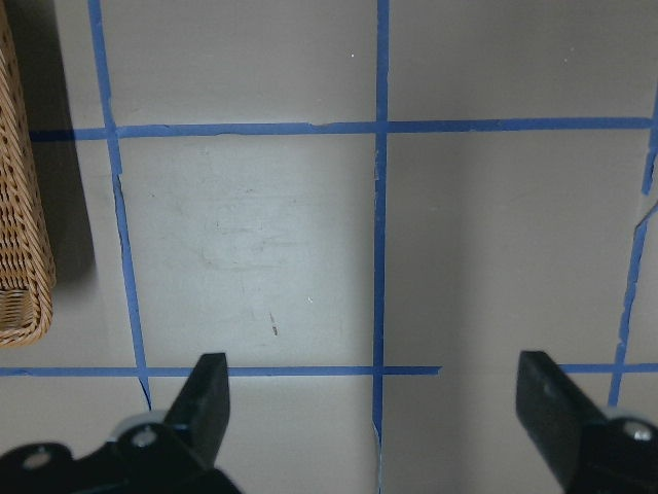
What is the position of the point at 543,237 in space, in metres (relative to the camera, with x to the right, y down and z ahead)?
(0.190, -0.008, 0.444)

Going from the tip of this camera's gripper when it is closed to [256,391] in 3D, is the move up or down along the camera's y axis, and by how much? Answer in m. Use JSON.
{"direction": "down", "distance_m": 0.111}

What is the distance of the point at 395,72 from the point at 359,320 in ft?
0.756

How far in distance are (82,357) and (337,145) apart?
33.3 cm

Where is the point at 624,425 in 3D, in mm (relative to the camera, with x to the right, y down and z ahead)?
(61, 38, 101)

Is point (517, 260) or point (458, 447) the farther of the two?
point (458, 447)

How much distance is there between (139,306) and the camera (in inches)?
18.50

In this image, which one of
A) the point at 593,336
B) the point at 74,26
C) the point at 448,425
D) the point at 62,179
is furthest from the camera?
the point at 448,425

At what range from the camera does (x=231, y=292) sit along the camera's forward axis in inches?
18.30

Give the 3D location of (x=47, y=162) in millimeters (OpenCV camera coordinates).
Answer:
(-262, -75, 433)

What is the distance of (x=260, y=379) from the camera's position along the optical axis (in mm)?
489

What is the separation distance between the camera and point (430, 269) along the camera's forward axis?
0.455 metres

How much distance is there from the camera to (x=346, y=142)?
424mm

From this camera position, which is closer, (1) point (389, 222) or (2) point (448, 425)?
(1) point (389, 222)

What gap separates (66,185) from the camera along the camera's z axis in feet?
1.440

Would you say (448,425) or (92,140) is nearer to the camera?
(92,140)

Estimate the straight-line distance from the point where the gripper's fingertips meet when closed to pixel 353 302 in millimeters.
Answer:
306

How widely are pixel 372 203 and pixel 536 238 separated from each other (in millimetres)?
155

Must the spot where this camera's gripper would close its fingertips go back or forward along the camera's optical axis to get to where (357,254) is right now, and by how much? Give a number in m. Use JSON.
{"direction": "forward", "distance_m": 0.293}

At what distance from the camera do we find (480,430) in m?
0.501

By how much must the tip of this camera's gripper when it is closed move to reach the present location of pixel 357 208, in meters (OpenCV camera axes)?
(0.007, -0.072, 0.281)

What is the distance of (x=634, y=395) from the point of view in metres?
0.486

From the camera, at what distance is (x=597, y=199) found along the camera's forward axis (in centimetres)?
43.3

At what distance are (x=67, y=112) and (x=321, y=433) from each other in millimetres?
393

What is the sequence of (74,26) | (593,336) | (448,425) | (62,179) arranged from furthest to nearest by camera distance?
(448,425) > (593,336) > (62,179) > (74,26)

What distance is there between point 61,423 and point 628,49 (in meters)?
0.649

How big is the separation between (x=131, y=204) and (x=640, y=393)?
0.533 meters
